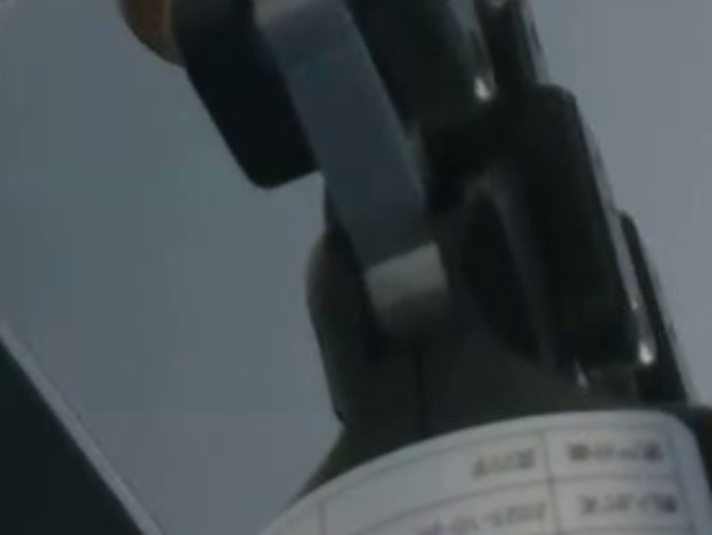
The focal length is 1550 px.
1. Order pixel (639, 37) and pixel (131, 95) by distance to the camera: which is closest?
pixel (639, 37)
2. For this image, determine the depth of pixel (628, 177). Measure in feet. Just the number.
3.9
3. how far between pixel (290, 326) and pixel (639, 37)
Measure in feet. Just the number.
1.3
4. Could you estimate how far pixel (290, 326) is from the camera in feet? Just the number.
4.5
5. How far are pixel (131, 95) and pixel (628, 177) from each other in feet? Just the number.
1.4
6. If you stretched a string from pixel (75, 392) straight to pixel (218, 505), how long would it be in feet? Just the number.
0.6
